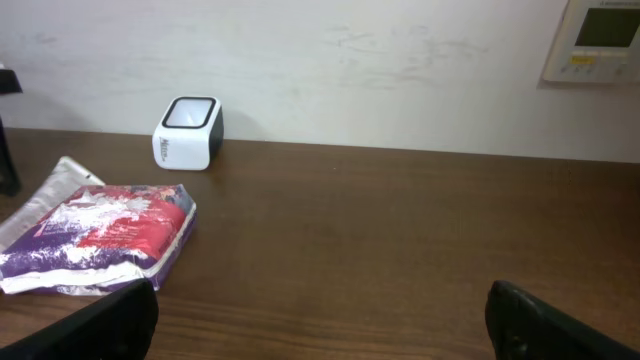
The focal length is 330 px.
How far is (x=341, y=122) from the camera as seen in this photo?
0.616m

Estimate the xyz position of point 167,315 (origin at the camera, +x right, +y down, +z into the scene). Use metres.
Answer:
(-0.133, 0.122, 0.287)

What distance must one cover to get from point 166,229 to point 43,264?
100 millimetres

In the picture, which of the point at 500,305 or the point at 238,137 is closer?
the point at 500,305

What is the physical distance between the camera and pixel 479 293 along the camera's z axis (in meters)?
0.320

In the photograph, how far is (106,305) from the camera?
75 mm

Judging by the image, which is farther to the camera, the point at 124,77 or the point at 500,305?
the point at 124,77

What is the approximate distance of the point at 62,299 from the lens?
0.977 feet

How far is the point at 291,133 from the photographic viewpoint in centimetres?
63.5

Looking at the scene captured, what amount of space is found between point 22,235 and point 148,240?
4.69 inches

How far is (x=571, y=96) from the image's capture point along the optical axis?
1.843ft

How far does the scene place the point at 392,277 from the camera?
0.335m

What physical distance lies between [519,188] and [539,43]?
242 millimetres

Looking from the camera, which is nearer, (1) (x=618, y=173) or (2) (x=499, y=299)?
(2) (x=499, y=299)

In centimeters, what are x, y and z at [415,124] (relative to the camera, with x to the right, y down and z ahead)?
(18.4, -10.2, 60.7)

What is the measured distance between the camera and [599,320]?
0.296 metres

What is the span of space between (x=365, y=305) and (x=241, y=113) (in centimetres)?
44.4

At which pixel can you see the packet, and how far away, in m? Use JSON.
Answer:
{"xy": [100, 235], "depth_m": 0.286}

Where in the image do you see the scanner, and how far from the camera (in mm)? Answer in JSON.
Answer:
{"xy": [188, 133], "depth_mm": 502}
